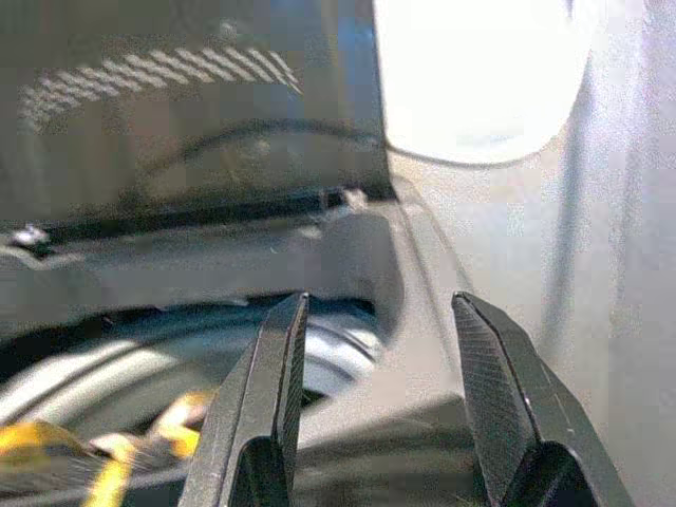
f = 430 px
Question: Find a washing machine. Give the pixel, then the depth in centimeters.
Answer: (359, 264), 39.8 centimeters

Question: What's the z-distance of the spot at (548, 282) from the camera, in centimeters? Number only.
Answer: 56.2

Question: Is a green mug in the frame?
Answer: no

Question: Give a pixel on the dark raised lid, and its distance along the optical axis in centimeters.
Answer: (180, 107), 39.4 centimeters

